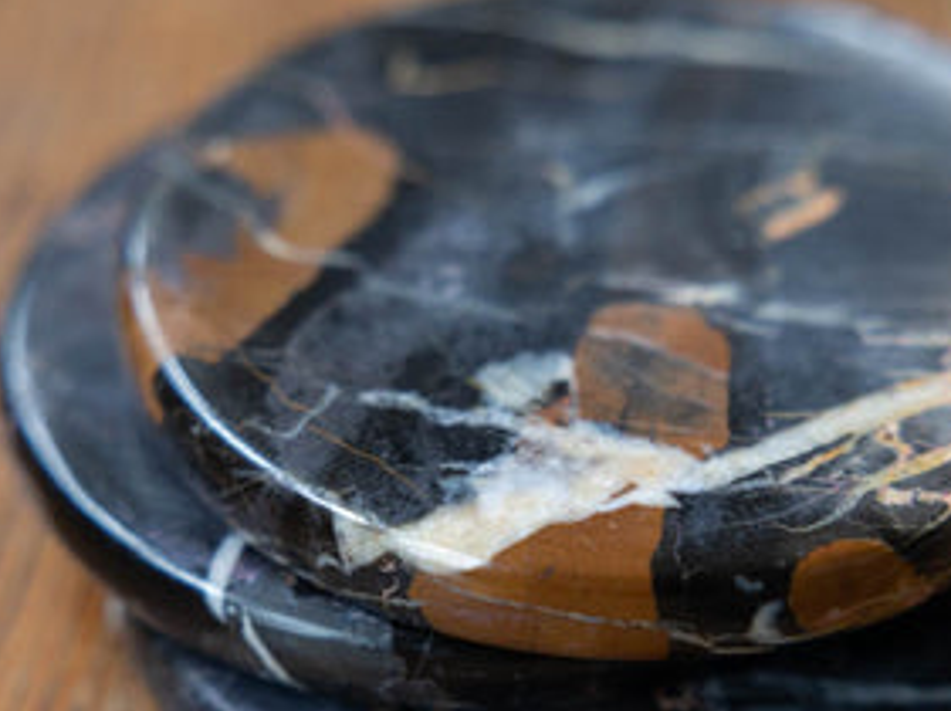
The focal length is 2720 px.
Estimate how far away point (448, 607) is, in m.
0.26
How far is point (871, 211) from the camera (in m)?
0.30
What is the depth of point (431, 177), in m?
0.30
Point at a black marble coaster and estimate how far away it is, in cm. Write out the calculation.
Pixel: (177, 523)
Edge pixels: (8, 306), (468, 705)
Size in pixels = √((468 − 8)² + (705 − 306)²) = 609 px
Real size ≈ 6.2 cm
Depth = focal length × real size / size in pixels = 2720 × 6.2 / 609 = 27.7 cm
